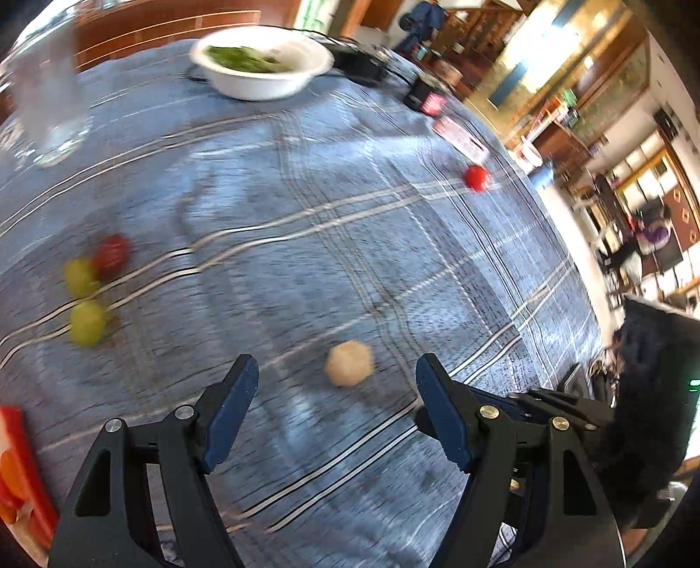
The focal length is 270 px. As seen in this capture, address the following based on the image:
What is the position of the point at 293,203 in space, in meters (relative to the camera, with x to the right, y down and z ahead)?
(-0.031, -0.062, 0.191)

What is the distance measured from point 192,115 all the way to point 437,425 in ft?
1.003

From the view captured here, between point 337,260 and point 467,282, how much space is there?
0.379ft

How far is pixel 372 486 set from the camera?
131mm

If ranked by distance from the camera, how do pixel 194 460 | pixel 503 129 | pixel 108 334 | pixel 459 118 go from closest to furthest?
pixel 194 460 → pixel 108 334 → pixel 459 118 → pixel 503 129

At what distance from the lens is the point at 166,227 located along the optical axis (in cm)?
15.1

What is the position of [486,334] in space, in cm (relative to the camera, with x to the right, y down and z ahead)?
(12.5, 3.9, 19.7)

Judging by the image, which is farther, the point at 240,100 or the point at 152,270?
the point at 240,100

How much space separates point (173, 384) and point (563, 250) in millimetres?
465

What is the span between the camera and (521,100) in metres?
1.248

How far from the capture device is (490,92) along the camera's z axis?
1429 mm

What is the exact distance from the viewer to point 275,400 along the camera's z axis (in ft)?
0.448

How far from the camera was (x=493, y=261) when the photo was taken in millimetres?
241

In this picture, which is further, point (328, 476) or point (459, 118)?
point (459, 118)

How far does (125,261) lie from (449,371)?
23.3 cm

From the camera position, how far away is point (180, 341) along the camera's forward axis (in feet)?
0.434

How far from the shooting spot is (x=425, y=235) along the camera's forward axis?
22.0 centimetres
